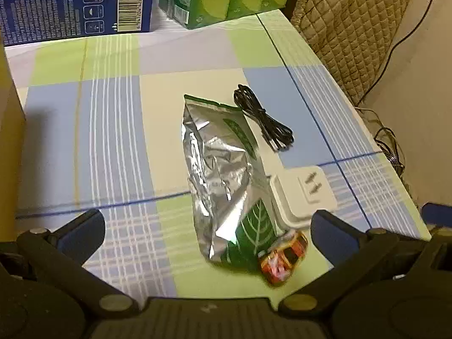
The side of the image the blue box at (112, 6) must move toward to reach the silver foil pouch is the right.
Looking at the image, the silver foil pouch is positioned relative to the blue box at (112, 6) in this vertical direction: down.
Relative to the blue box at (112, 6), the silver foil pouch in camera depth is closer.
